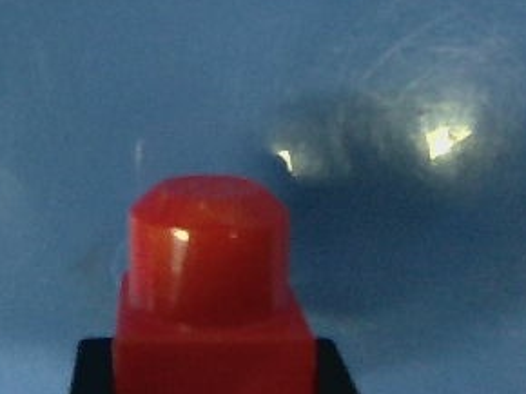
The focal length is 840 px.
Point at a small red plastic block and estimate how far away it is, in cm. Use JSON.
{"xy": [211, 342], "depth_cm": 13.3}
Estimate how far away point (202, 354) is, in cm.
13.3
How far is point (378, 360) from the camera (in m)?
0.183
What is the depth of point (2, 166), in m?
0.177
